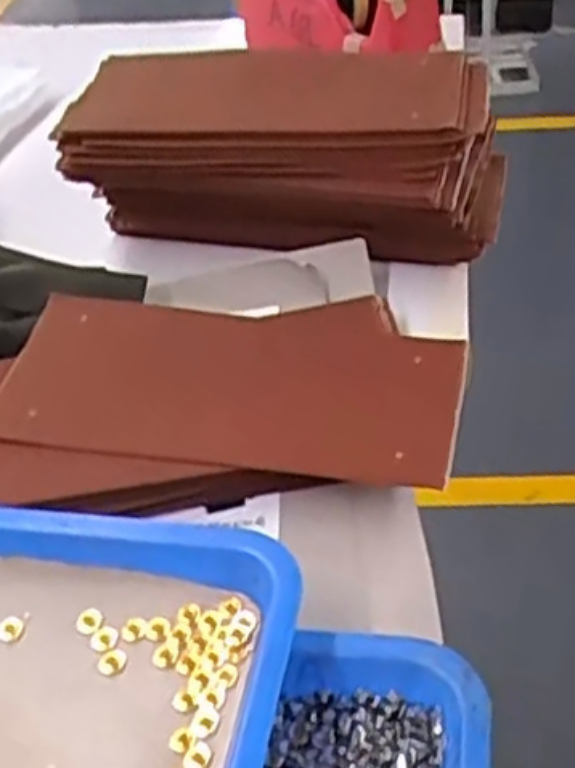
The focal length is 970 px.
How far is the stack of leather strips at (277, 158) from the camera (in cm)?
65.5
